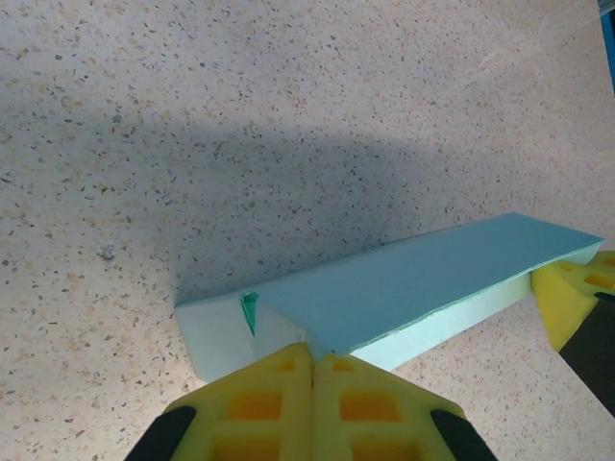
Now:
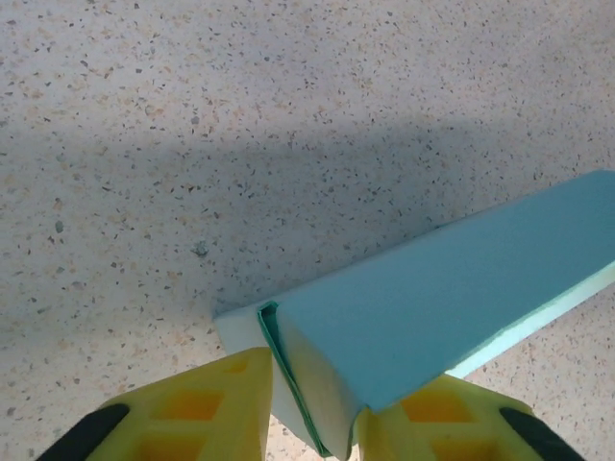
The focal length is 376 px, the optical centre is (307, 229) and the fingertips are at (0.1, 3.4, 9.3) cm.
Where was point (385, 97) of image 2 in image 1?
[318, 119]
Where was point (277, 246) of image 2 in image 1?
[189, 256]
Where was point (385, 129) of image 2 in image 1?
[313, 149]
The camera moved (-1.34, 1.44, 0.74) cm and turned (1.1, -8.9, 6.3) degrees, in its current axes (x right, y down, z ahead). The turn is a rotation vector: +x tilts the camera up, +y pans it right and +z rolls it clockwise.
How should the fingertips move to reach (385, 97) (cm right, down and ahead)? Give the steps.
In image 1: (318, 119)
Lens distortion: small
Corrected for the turn = (318, 119) rotated by (-1.1, 8.9, -6.3) degrees = (365, 122)
Shift in y = 122 - 97 = 25 px
Pixels from centre = 122 - 229 = -107 px
Depth = (focal length * move down - pixels from centre * move ahead) / shift = (376 * 1.44 - (-107) * 0.74) / 25 = (541.44 - (-79.18)) / 25 = 620.62 / 25 = 24.8 cm
Right of the camera = (x - centre x) * depth / focal length = (385 - 307) * 24.8 / 376 = 5.1 cm
Down from the camera = (y - centre y) * depth / focal length = (97 - 229) * 24.8 / 376 = -8.7 cm
From the fingertips = (right, down, depth) - fingertips = (5.1, -8.7, 24.8) - (0.1, 3.4, 9.3) = (5.0, -12.1, 15.5) cm
Between the fingers? no
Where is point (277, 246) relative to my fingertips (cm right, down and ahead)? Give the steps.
In image 1: (189, 256)
Lens distortion: small
Corrected for the turn = (189, 256) rotated by (-1.1, 8.9, -6.3) degrees = (254, 271)
Shift in y = 271 - 246 = 25 px
Pixels from centre = 271 - 229 = 42 px
Depth = (focal length * move down - pixels from centre * move ahead) / shift = (376 * 1.44 - 42 * 0.74) / 25 = (541.44 - 31.08) / 25 = 510.36 / 25 = 20.4 cm
Right of the camera = (x - centre x) * depth / focal length = (277 - 307) * 20.4 / 376 = -1.6 cm
Down from the camera = (y - centre y) * depth / focal length = (246 - 229) * 20.4 / 376 = 0.9 cm
From the fingertips = (right, down, depth) - fingertips = (-1.6, 0.9, 20.4) - (0.1, 3.4, 9.3) = (-1.7, -2.5, 11.1) cm
Between the fingers? no
